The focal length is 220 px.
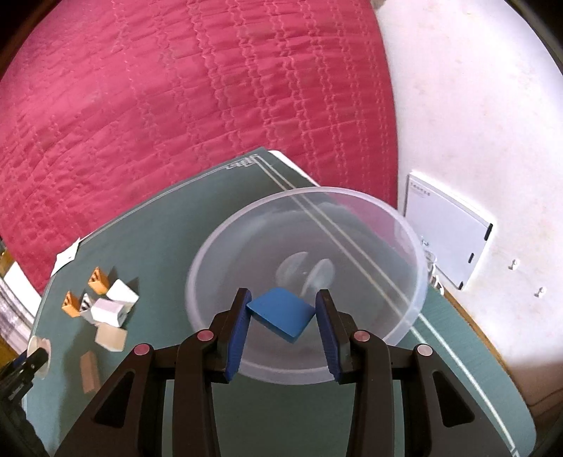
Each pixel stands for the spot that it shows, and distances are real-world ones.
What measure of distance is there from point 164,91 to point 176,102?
47mm

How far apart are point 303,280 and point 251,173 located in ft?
1.009

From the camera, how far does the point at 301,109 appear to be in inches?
21.16

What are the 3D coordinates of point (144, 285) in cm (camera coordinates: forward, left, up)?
(25.9, 19.6, -6.7)

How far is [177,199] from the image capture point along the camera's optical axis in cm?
44.6

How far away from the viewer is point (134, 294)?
0.241 meters

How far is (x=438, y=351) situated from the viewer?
0.403ft

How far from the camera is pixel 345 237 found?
0.796ft

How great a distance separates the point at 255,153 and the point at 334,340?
54.2 centimetres

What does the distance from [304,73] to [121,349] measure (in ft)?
2.326

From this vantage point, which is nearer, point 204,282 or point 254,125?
point 204,282

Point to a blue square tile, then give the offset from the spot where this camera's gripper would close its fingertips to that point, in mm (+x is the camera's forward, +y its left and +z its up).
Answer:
(280, 314), offset (-23, 2, -2)

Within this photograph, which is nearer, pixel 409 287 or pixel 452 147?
pixel 409 287

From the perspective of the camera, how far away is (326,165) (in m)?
0.648

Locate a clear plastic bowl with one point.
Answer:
(394, 225)

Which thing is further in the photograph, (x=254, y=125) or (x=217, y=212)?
(x=254, y=125)

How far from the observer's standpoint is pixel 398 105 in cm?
60.5

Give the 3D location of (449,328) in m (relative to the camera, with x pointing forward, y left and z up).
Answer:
(0.133, -0.143, -0.077)

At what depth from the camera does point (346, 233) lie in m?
0.246
